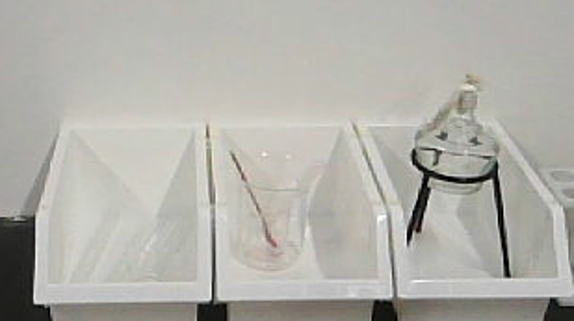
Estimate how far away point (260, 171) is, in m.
0.983
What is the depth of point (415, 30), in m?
0.936
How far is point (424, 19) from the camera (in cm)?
93.3
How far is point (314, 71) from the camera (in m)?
0.956
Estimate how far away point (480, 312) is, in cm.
82.9
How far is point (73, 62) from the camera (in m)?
0.944
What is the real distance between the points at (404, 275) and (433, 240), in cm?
18.1
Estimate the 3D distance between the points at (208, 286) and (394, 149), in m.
0.293
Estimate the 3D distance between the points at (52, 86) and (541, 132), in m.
0.530
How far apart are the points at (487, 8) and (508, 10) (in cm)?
2.2
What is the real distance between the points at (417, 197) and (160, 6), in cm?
34.6
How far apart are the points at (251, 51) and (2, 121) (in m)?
0.273
